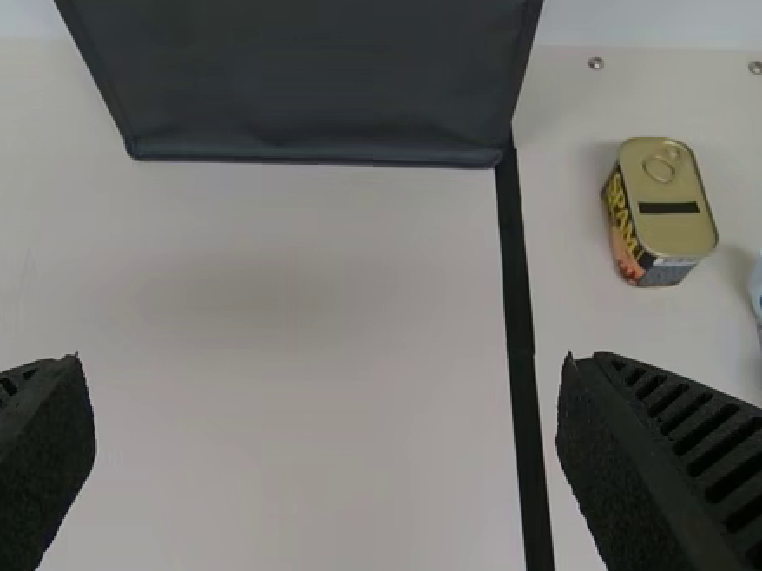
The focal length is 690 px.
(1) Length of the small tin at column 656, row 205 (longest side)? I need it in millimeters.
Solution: Around 109 millimeters, longest side.
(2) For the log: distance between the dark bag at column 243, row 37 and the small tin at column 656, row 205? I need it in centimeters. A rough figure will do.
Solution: About 30 centimeters.
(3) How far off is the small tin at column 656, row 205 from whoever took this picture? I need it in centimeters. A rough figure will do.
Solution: It's roughly 47 centimeters from the lens.
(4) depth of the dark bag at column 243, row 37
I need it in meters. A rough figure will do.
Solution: I'd say 0.44 meters.
